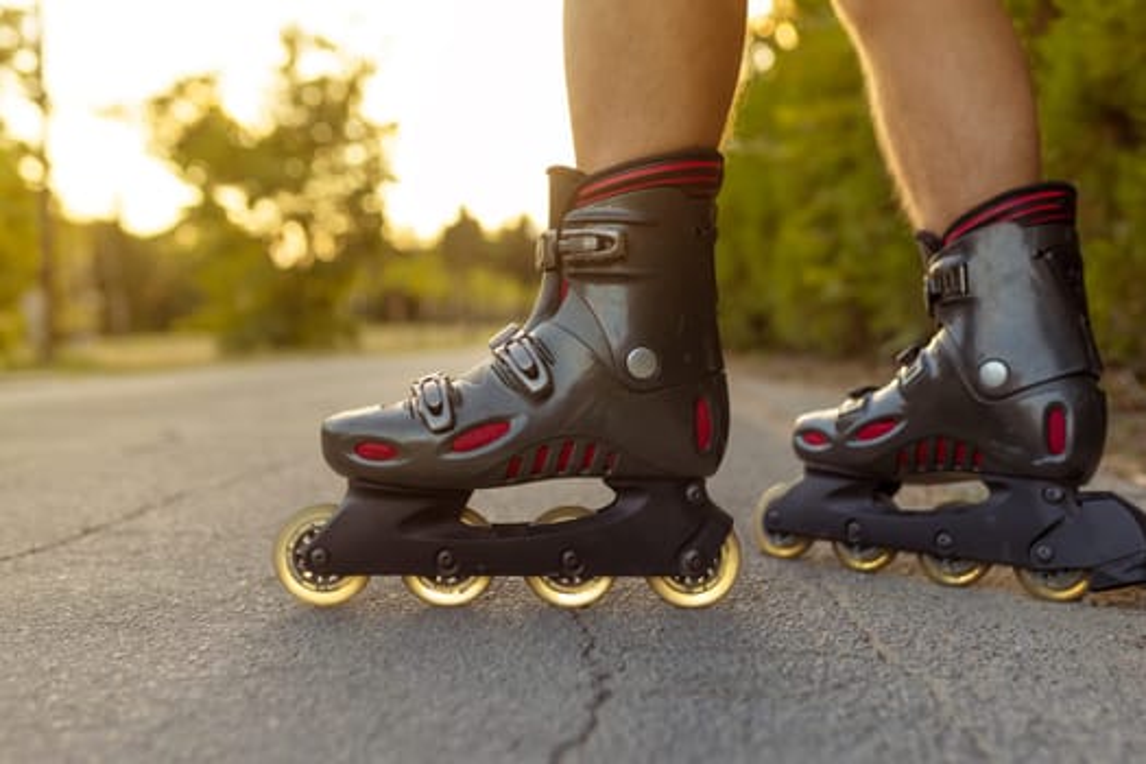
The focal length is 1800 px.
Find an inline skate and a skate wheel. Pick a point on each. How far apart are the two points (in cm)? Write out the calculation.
Inline skate: pixel (555, 420), depth ≈ 136.1 cm
Skate wheel: pixel (300, 566), depth ≈ 136.2 cm
Offset in the image plane ≈ 22.3 cm
Depth offset = 136.2 − 136.1 = 0.1 cm
Total distance = √(offset in the image plane² + depth offset²) = √(22.3² + 0.1²) = 22.3 cm
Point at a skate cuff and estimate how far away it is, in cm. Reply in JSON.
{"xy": [655, 175], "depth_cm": 136.9}
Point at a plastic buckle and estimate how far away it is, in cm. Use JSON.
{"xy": [577, 247], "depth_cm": 136.6}
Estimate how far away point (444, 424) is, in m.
1.36
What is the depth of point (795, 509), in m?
1.56
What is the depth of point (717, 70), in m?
1.40
